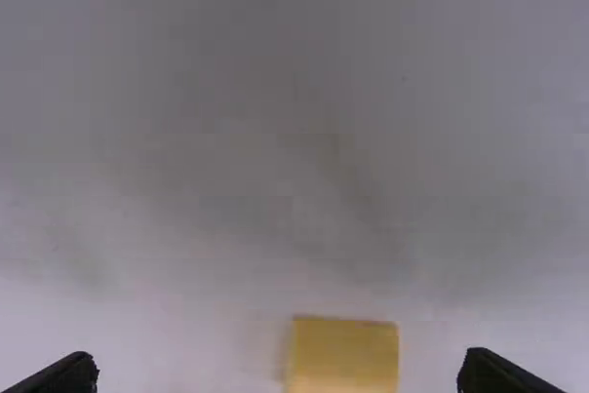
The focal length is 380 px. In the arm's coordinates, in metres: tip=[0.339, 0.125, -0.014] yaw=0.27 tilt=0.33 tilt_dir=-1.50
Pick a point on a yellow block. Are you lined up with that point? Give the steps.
Yellow block: at (342, 374)
Going straight down, the gripper lands at: (286, 291)
Offset right in the image ≈ 0.018 m
Offset up in the image ≈ -0.017 m
Image right, in the arm's axes = (cos(yaw), sin(yaw)) = (cos(0.27), sin(0.27)) = (0.964, 0.267)
Image up, in the arm's axes = (-sin(yaw), cos(yaw)) = (-0.267, 0.964)
Move = offset right · image right + offset up · image up = 0.018 · (0.964, 0.267) + (-0.017) · (-0.267, 0.964) = (0.022, -0.012) m
Goal = tip + move = (0.339, 0.125) + (0.022, -0.012) = (0.361, 0.113) m
Length of the move = √(0.022² + (-0.012)²) = 0.025 m
Lined up (within 0.02 m)? 0.025 ≥ 0.02, so no
